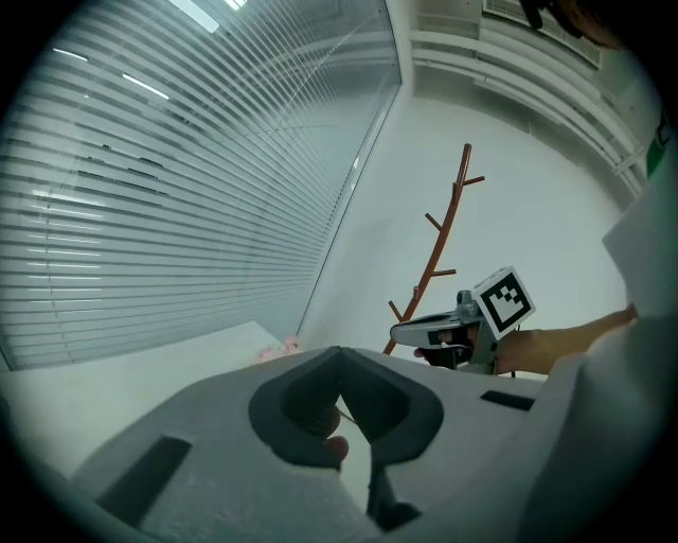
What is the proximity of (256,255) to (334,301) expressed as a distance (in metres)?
0.537

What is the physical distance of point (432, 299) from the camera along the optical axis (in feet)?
2.628

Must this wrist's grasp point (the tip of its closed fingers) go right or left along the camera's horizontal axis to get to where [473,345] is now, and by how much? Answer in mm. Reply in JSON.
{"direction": "right", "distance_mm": 173}

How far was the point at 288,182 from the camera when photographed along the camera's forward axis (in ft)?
1.466

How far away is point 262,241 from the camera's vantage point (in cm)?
44.9

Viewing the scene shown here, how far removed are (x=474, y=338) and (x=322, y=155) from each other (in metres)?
0.674

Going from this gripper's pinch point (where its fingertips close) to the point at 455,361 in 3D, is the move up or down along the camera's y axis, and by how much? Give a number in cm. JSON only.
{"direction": "down", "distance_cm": 8.0}

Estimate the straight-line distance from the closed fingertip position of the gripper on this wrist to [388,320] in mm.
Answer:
805

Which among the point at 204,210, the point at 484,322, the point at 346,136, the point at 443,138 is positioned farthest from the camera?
the point at 443,138

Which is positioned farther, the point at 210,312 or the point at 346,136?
the point at 346,136

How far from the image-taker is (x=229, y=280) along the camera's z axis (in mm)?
388

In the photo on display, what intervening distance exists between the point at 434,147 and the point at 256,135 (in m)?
0.986

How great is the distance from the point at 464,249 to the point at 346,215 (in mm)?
693

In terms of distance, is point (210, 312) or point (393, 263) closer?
point (210, 312)

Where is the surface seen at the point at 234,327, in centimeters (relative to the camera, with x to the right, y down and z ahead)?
(-32.7, 18.1, 43.5)

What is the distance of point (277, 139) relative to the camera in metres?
0.336

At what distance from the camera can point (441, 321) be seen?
0.657 feet

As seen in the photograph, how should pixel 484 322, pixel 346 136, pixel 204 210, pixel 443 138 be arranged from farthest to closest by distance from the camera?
pixel 443 138 → pixel 346 136 → pixel 204 210 → pixel 484 322

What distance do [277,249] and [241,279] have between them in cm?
15.7

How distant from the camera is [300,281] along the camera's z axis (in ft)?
2.422

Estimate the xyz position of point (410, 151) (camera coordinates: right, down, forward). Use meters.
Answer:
(0.419, -0.693, 0.762)

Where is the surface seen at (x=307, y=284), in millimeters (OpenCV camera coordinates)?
(-161, 78, 815)

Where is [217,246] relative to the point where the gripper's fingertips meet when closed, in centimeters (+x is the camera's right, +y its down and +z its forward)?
(-29.6, -10.8, 21.6)

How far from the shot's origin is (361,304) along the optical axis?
857 mm

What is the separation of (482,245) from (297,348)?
1.062 metres

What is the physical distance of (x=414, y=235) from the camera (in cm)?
78.6
